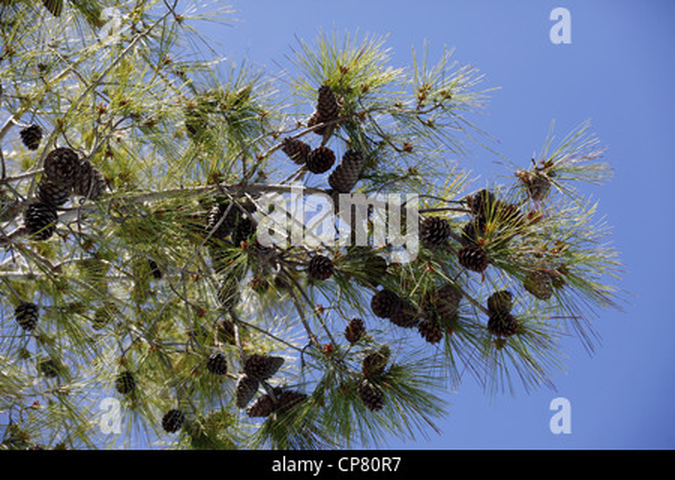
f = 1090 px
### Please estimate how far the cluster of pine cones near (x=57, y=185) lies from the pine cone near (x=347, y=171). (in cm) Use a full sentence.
A straight line from the cluster of pine cones near (x=57, y=185) to the pine cone near (x=347, y=171) would be 48.1 cm long.

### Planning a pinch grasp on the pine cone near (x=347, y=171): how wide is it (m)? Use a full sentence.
The real width of the pine cone near (x=347, y=171) is roughly 0.040 m.

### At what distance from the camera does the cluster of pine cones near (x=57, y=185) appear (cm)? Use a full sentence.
From where the picture was taken, the cluster of pine cones near (x=57, y=185) is about 177.3 cm away.

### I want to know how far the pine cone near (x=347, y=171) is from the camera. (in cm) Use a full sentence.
From the viewpoint of this photo, the pine cone near (x=347, y=171) is 186.9 cm away.

